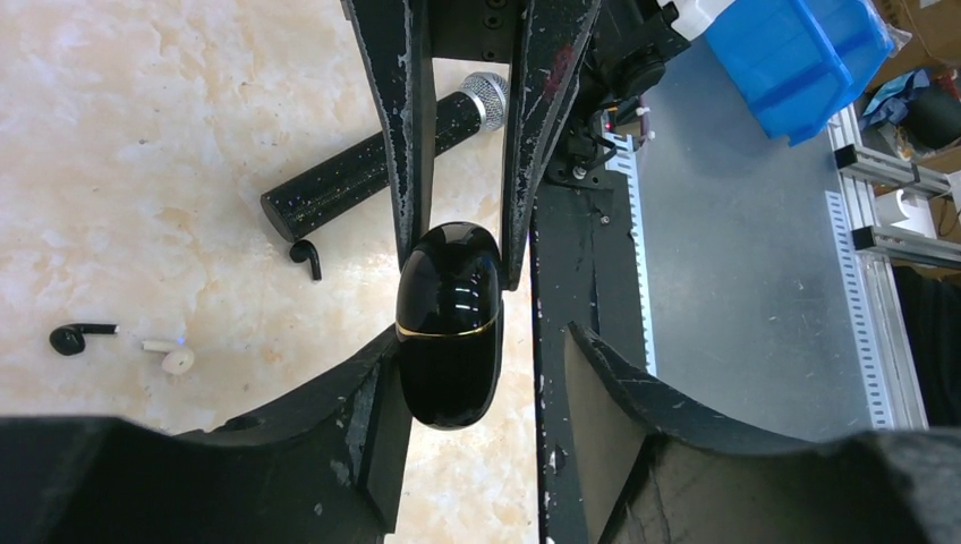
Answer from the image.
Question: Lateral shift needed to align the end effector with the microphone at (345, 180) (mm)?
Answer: left by 104mm

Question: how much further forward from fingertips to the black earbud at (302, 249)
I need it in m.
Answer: 0.157m

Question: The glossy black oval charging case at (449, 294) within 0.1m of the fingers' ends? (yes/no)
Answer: yes

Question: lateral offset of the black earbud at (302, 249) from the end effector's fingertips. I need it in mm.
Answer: left by 134mm

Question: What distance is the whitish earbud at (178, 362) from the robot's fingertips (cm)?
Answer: 24.8cm

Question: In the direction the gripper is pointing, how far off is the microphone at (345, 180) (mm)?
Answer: 196mm

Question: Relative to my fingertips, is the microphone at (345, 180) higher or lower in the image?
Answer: higher

